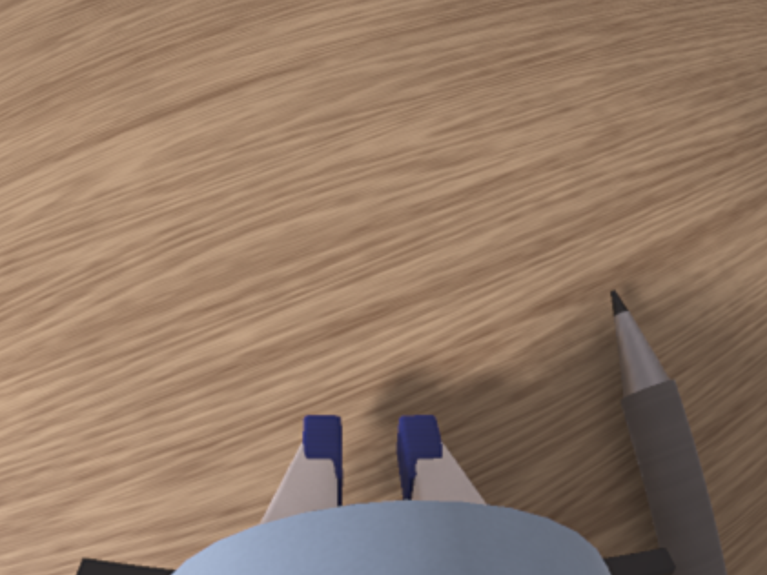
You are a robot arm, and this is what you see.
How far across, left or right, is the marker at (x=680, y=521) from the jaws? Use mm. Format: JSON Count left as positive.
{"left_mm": -81}

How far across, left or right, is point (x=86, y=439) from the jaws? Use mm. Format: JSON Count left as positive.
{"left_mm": 82}

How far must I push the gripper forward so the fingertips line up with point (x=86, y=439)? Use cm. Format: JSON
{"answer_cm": 1.4}

